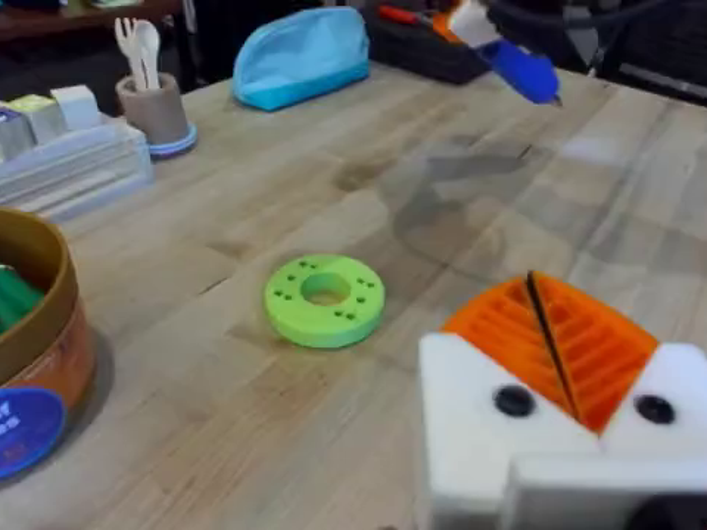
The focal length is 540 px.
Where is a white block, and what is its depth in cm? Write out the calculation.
Location: (75, 97)
Edge pixels: (70, 87), (84, 127)
Apparent size = √((84 - 70)² + (127 - 87)²) = 42 px
Actual size ≈ 3.7 cm
Distance from the camera = focal length × actual size / apparent size = 540 × 3.7 / 42 = 47.6 cm
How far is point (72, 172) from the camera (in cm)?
48.2
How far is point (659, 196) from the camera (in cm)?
58.8
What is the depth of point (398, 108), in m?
0.722
